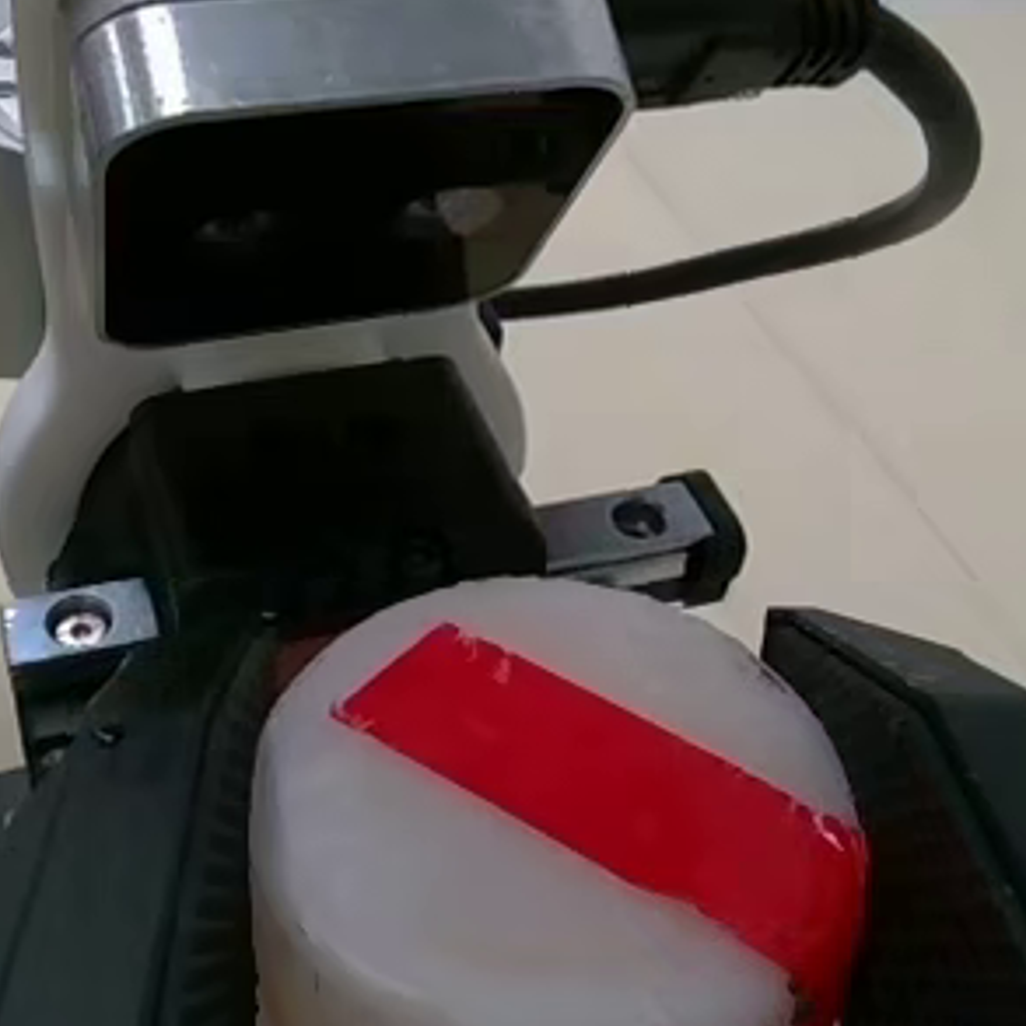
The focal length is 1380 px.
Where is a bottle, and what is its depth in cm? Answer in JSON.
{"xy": [551, 999], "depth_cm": 7.5}
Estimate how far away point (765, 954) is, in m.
0.076
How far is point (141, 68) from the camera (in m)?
0.090
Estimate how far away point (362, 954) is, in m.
0.077
